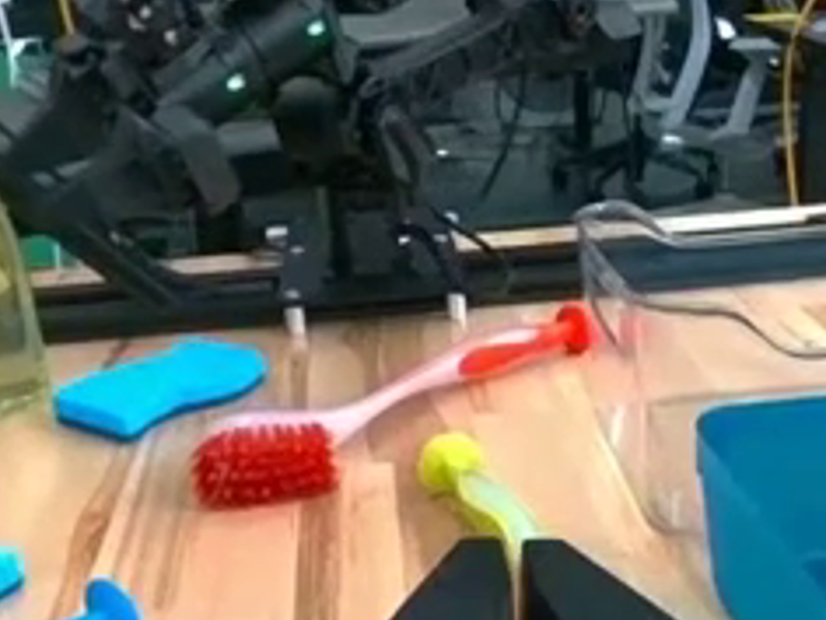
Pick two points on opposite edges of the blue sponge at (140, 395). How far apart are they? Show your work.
Physical size ≈ 12.1 cm
Opposite edges: (68, 423), (258, 352)
Size in the image = √((258 − 68)² + (423 − 352)²) = 203 px
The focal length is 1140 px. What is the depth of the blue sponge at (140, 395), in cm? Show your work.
Depth = focal length × physical size / size in the image = 1140 × 12.1 / 203 = 68.0 cm
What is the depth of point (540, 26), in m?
0.740
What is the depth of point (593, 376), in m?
0.638
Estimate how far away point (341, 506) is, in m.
0.521
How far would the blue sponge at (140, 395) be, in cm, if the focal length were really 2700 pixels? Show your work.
Depth = focal length × physical size / size in the image = 2700 × 12.1 / 203 = 160.9 cm
